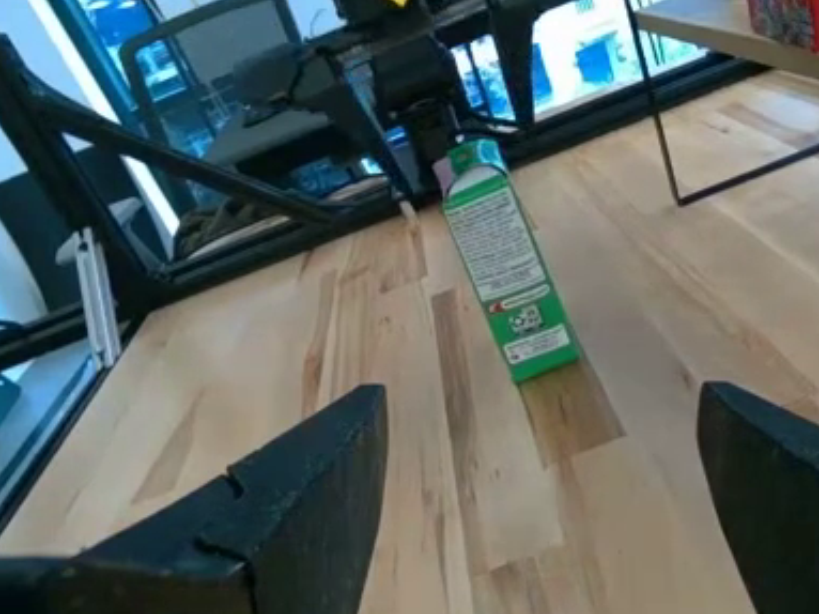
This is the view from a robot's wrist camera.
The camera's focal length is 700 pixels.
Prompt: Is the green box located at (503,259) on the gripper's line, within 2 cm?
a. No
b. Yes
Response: a

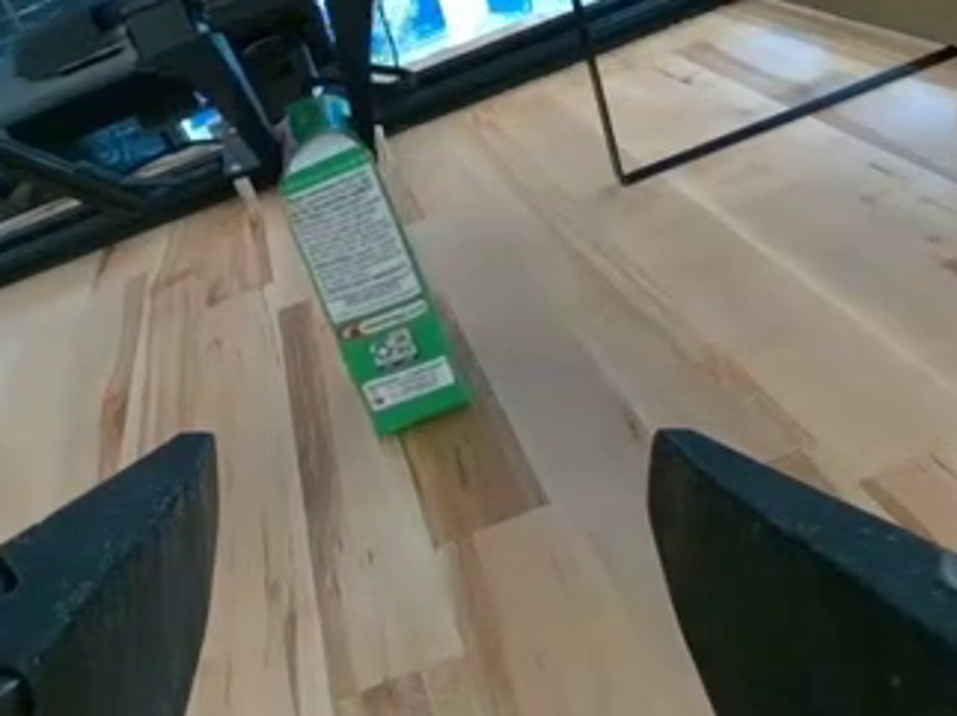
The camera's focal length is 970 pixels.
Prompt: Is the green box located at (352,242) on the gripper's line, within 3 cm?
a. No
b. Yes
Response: a

